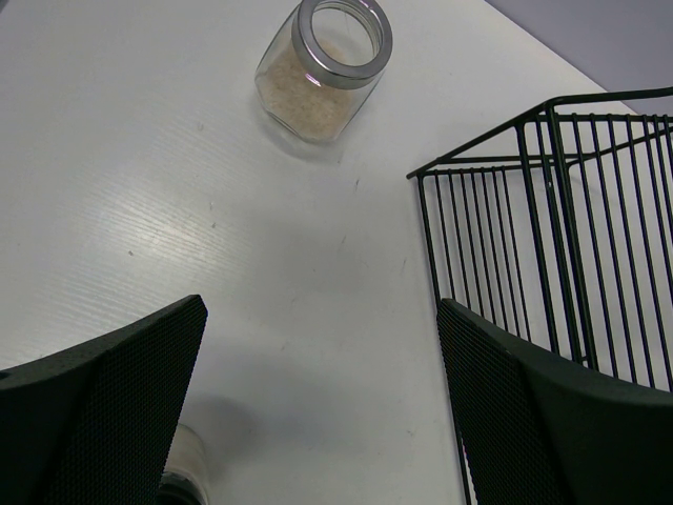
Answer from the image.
Looking at this photo, is the surface at column 231, row 210 or the surface at column 487, row 164 farther from where the picture was taken?
the surface at column 487, row 164
I'd like to know which is nearer the camera: the surface at column 258, row 148 or the surface at column 637, row 329.
the surface at column 258, row 148
From this vantage point, how far off is the surface at column 512, row 246? Write numbers in words.
four hundred twenty-six millimetres
depth from camera for the surface at column 368, row 122
Write numbers in words.
three hundred eighty-two millimetres
From this vantage point, how far off is the surface at column 425, row 376? Write numbers in words.
three hundred eighty-one millimetres
The surface at column 487, row 164 from the surface at column 512, row 246, distance? Write numbers in words.
eighty-nine millimetres
